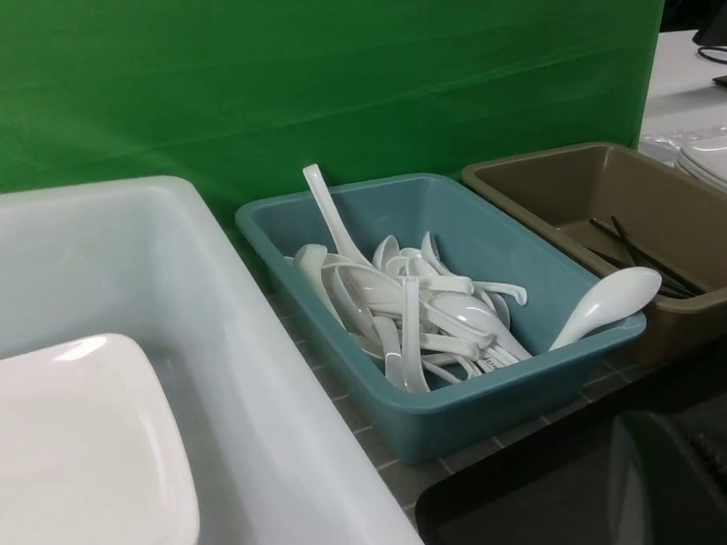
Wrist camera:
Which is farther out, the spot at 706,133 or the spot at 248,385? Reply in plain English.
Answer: Given the spot at 706,133 and the spot at 248,385, the farther one from the lens is the spot at 706,133.
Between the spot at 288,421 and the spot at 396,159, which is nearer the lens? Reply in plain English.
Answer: Looking at the spot at 396,159 and the spot at 288,421, the camera sits closer to the spot at 288,421.
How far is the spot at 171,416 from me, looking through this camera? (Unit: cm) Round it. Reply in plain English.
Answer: From the lens, the spot at 171,416 is about 47 cm away.
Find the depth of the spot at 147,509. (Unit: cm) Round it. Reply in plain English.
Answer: The camera is separated from the spot at 147,509 by 43 cm.
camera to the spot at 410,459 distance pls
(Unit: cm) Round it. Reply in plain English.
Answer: From the viewpoint of this photo, the spot at 410,459 is 48 cm away.
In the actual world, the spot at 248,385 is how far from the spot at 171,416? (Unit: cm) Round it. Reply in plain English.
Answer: Straight-line distance, the spot at 248,385 to the spot at 171,416: 11 cm.
